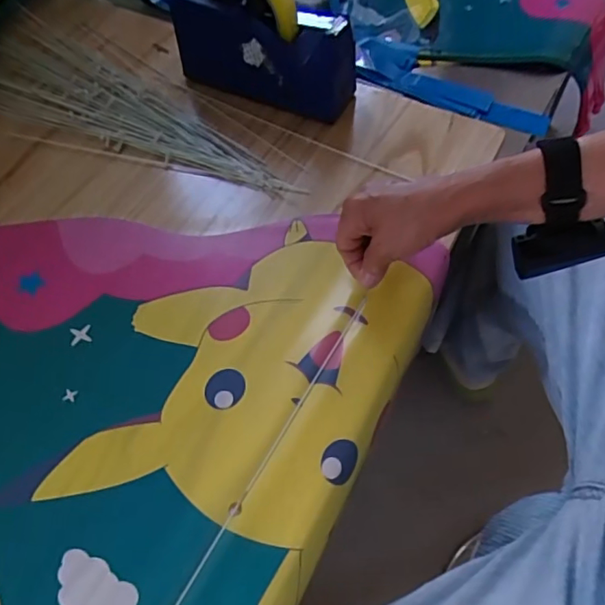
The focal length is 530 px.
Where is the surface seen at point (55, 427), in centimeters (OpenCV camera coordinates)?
(-20.8, 10.7, 44.8)

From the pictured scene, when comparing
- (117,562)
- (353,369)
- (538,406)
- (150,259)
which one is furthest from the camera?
(538,406)

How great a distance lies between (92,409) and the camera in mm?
456

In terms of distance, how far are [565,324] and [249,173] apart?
0.35 m

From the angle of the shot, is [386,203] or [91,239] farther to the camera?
[91,239]

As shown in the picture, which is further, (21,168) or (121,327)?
(21,168)

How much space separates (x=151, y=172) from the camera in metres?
0.60

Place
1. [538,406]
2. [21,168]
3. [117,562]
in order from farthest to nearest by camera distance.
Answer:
1. [538,406]
2. [21,168]
3. [117,562]

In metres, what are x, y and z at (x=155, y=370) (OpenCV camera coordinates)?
(-0.131, 0.062, 0.477)

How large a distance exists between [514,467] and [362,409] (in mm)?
628

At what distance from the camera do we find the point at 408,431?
0.94 metres

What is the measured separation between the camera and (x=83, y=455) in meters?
0.43

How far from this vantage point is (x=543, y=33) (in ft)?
2.53

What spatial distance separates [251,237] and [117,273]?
5.32 inches

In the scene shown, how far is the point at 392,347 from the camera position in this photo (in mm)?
466

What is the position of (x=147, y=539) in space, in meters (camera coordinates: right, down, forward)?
(-0.118, 0.181, 0.394)

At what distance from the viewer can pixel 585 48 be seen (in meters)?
0.78

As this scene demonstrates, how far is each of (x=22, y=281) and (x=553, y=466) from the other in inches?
34.66

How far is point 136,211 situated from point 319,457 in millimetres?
345

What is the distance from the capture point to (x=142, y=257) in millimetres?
534

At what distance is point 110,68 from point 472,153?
443 millimetres

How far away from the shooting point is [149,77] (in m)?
0.67

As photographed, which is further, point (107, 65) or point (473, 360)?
point (473, 360)
